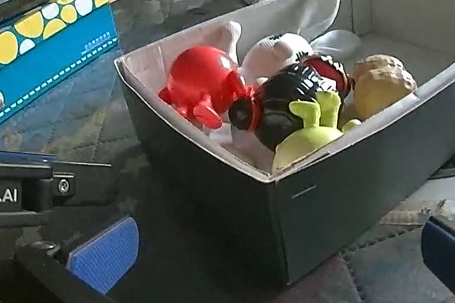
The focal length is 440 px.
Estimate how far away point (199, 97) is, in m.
0.271
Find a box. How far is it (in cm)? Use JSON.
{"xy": [320, 189], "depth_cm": 18.4}
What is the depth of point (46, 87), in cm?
43.9
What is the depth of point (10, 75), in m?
0.394
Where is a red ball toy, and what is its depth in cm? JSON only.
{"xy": [205, 80], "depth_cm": 27.3}
